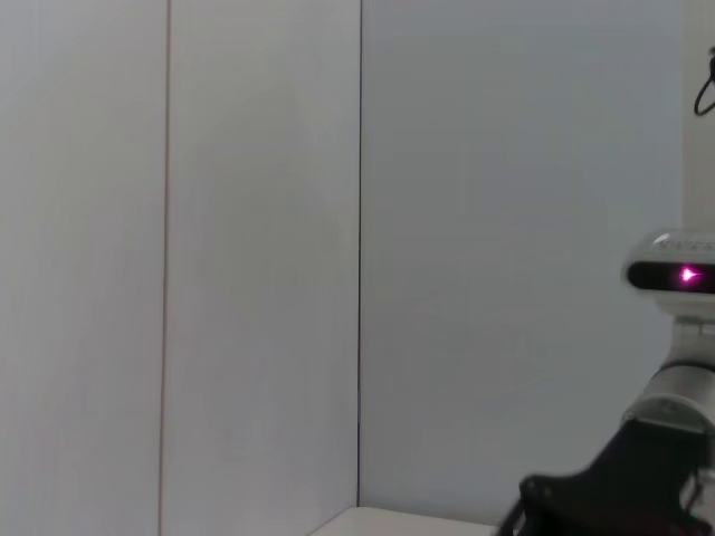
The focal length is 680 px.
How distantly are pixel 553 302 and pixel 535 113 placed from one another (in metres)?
0.238

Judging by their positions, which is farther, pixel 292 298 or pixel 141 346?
pixel 292 298

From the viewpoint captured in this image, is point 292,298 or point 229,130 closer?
point 229,130

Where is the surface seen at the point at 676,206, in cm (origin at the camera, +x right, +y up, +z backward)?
(38.0, 7.6, -80.0)

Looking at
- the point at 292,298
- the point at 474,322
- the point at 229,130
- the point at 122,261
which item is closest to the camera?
the point at 122,261

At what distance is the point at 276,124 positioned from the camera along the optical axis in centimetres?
72.3

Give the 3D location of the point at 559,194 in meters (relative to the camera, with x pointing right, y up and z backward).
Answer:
(0.257, 0.094, -0.840)

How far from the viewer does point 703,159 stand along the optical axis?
161.7cm

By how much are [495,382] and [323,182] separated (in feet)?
1.072

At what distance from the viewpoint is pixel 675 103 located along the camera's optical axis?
80.8cm

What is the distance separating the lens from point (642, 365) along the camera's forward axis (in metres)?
0.795

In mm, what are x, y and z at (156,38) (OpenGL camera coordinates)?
(-155, 188, -552)

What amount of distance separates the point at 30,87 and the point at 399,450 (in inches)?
24.71

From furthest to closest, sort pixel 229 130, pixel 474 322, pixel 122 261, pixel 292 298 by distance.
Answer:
pixel 474 322, pixel 292 298, pixel 229 130, pixel 122 261

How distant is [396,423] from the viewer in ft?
2.915

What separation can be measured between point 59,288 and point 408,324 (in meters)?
0.517

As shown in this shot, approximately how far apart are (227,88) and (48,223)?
0.830ft

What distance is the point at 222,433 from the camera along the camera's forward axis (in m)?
0.623

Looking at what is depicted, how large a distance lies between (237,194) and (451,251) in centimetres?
33.4

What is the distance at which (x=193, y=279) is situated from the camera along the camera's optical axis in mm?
587

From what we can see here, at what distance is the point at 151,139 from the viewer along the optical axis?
0.542 metres

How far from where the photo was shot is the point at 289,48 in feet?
2.483
